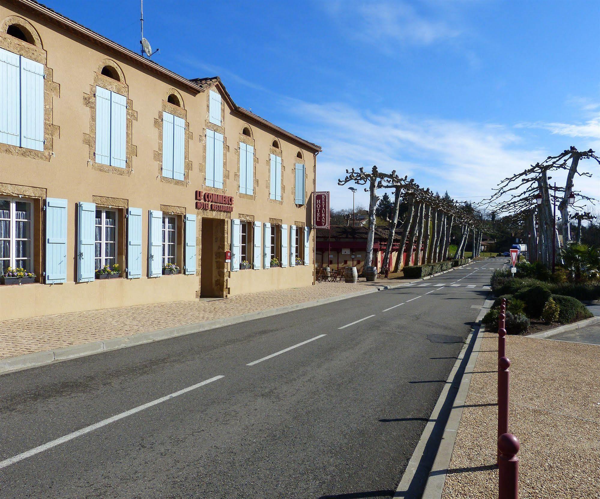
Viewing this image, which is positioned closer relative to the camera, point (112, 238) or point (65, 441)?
point (65, 441)

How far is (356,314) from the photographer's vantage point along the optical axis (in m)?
15.6

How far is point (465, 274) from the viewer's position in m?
49.1

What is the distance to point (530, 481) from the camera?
3854mm

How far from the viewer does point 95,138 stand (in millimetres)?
13609

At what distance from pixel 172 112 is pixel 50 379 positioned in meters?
11.6

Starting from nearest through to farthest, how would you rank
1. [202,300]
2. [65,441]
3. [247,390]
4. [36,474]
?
1. [36,474]
2. [65,441]
3. [247,390]
4. [202,300]

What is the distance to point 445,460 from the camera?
14.0 ft

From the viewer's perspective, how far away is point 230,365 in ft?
26.2

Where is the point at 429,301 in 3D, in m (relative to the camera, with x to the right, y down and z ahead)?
(5.44, 2.19, 20.80)

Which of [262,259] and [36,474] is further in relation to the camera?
[262,259]

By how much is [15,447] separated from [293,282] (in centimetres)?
2113

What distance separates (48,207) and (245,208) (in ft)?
31.5

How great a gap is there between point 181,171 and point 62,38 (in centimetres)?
550

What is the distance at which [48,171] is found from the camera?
40.3 feet

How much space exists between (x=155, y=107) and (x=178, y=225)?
158 inches

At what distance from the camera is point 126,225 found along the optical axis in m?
14.5

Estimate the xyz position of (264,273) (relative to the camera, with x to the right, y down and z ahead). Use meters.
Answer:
(-1.63, 1.08, 22.55)

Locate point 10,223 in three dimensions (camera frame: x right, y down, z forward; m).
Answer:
(-6.82, -0.61, 11.60)

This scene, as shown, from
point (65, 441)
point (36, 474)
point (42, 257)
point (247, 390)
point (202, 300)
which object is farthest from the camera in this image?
point (202, 300)

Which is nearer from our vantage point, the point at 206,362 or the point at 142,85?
the point at 206,362

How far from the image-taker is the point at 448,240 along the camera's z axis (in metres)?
78.8

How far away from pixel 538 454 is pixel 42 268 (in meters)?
11.5
